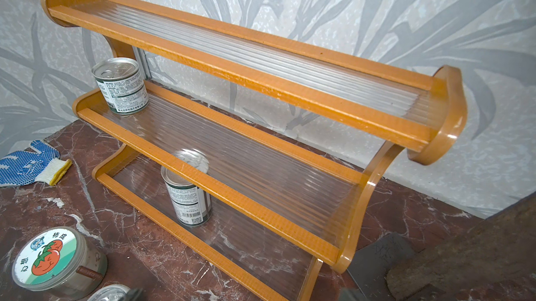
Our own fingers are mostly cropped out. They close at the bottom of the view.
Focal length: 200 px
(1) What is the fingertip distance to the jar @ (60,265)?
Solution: about 32.1 cm
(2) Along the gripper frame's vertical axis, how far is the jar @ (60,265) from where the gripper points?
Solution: down by 13.7 cm
